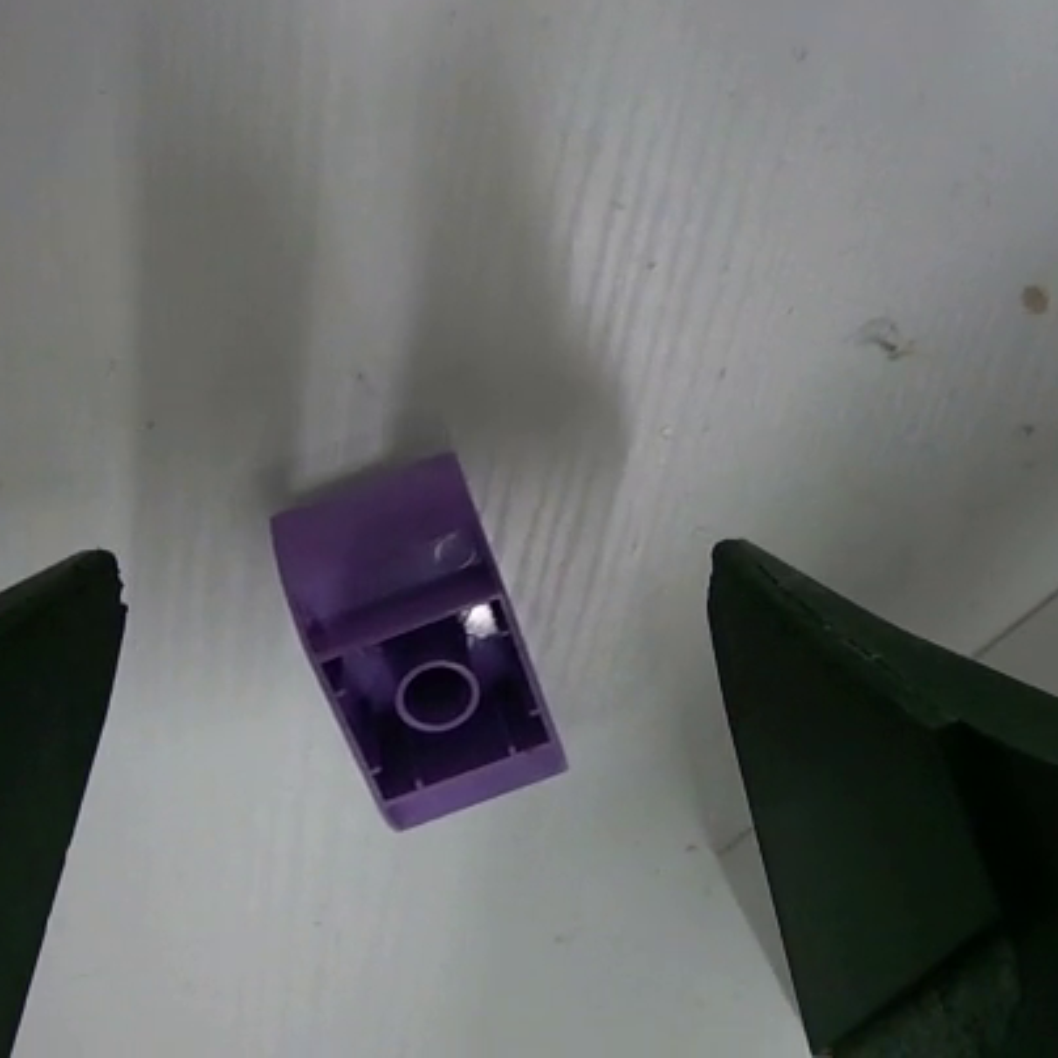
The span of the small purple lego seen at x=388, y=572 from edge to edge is 3 centimeters.
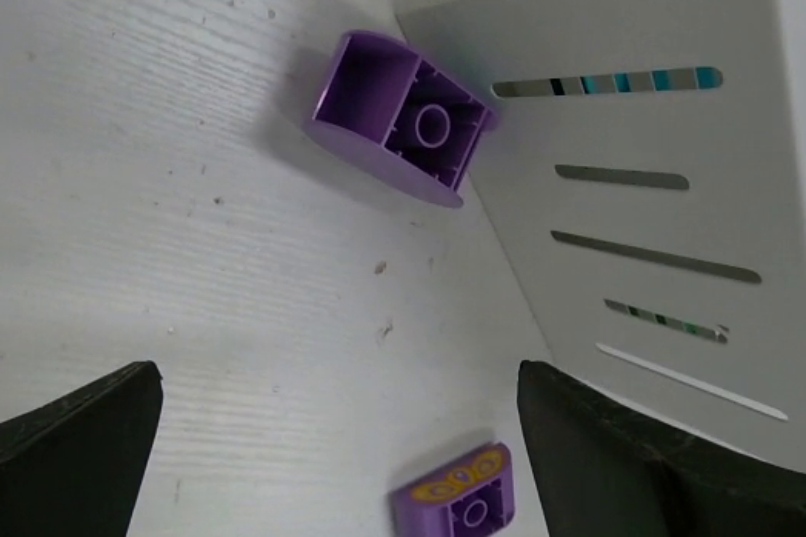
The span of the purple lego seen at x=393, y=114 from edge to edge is 5 centimeters.
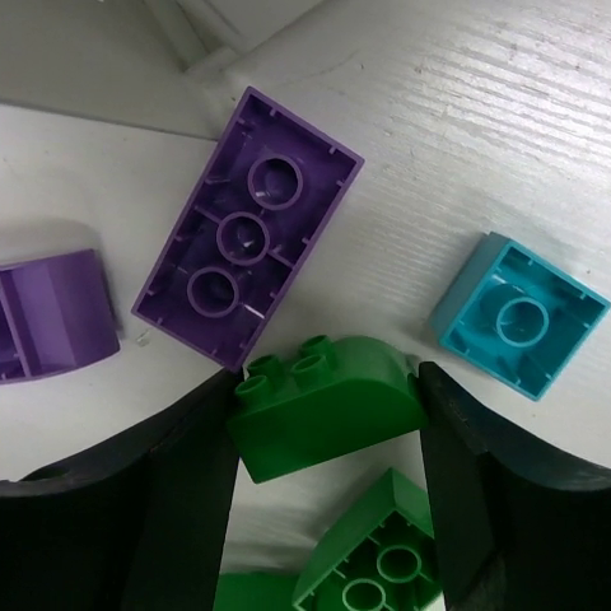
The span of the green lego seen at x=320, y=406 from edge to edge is 3 centimeters.
